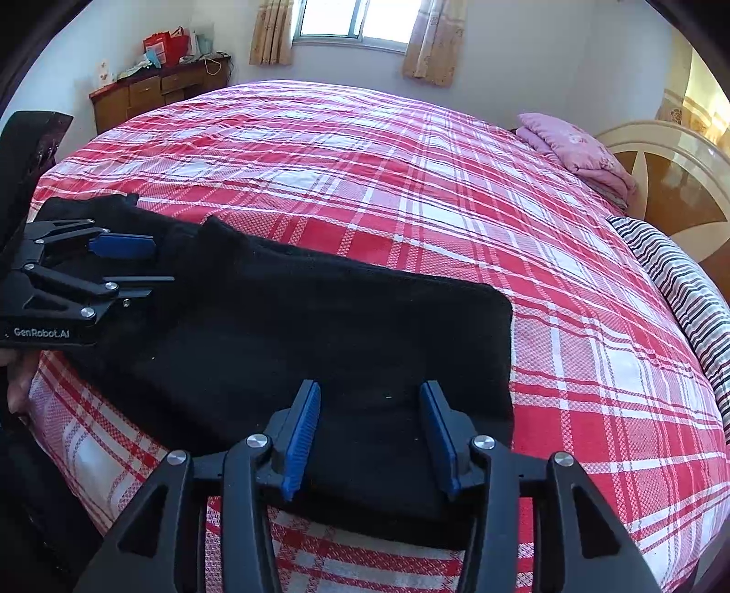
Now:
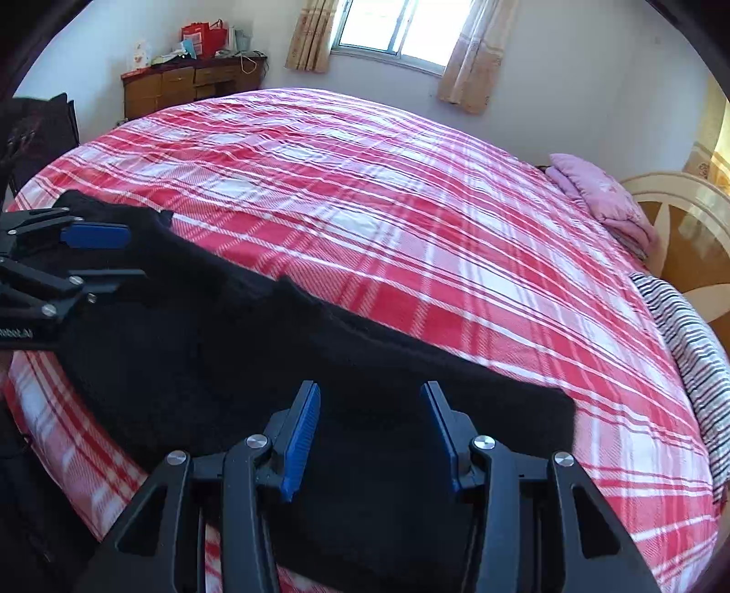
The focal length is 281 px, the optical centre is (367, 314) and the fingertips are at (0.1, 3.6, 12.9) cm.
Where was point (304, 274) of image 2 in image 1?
[241, 220]
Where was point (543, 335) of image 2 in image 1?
[488, 254]
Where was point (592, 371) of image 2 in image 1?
[551, 288]
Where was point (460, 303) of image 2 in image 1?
[391, 229]
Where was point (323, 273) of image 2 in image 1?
[257, 218]
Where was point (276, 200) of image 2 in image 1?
[228, 172]
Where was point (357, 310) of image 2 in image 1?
[287, 242]
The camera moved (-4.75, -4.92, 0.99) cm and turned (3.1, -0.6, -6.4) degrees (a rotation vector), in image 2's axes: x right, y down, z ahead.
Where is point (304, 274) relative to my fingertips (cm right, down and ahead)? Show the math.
In image 1: (241, 220)
Lens distortion: too large to triangulate
Depth ≈ 20.5 cm
Right of the camera = (x − centre x) × depth / focal length = (304 − 367) × 20.5 / 281 = -4.6 cm
Down from the camera = (y − centre y) × depth / focal length = (274 − 314) × 20.5 / 281 = -2.9 cm
Offset = (right, down, depth) − fingertips = (-4.6, -2.9, 20.5) − (0.1, 3.6, 12.9) = (-4.7, -6.5, 7.6) cm
If I closed now, would that point be between the fingertips? no
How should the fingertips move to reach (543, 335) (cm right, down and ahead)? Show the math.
In image 1: (488, 254)
Lens distortion: too large to triangulate
Depth ≈ 22.6 cm
Right of the camera ≈ 16.5 cm
Down from the camera ≈ 2.0 cm
Offset = (right, down, depth) − fingertips = (16.5, 2.0, 22.6) − (0.1, 3.6, 12.9) = (16.4, -1.6, 9.7) cm
If I closed now, would that point be between the fingertips? no
